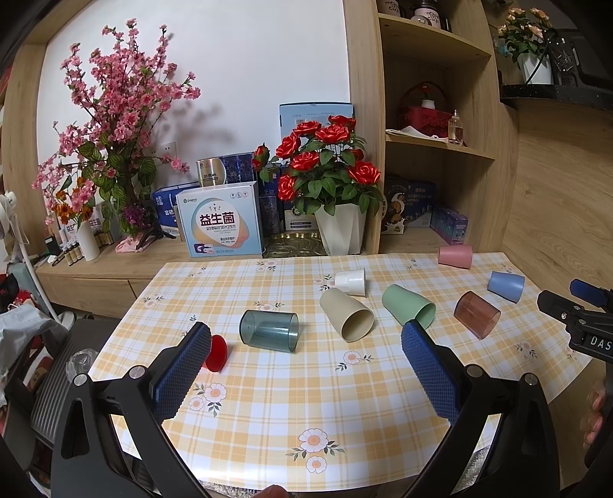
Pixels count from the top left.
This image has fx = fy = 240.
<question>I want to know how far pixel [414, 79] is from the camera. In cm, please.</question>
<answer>Approximately 69.1 cm</answer>
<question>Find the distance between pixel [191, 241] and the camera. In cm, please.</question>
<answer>Approximately 76.3 cm</answer>
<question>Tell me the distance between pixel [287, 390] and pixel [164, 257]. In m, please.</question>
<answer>Approximately 0.736 m</answer>
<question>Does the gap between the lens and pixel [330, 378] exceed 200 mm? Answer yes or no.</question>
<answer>Yes</answer>
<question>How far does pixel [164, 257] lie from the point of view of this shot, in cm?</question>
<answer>Approximately 80.6 cm</answer>
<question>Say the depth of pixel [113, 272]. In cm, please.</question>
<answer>Approximately 72.9 cm</answer>
